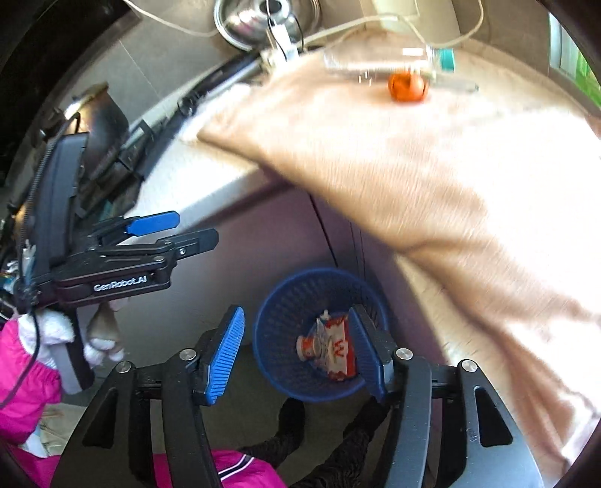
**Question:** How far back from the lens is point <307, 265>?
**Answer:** Along the camera's viewing axis, point <307, 265> is 48.8 centimetres out.

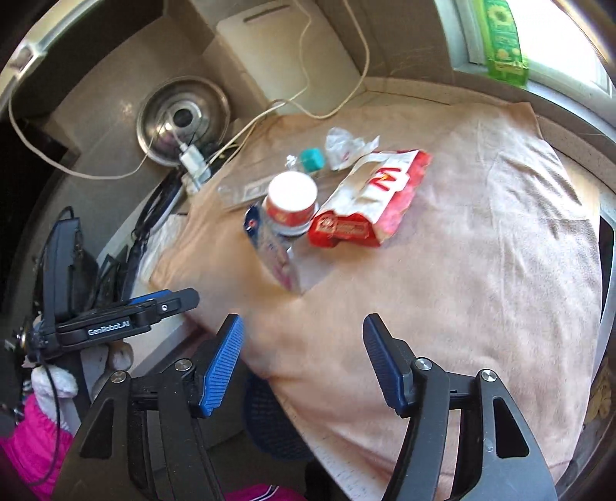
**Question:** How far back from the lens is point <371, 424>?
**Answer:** Along the camera's viewing axis, point <371, 424> is 14.0 centimetres out.

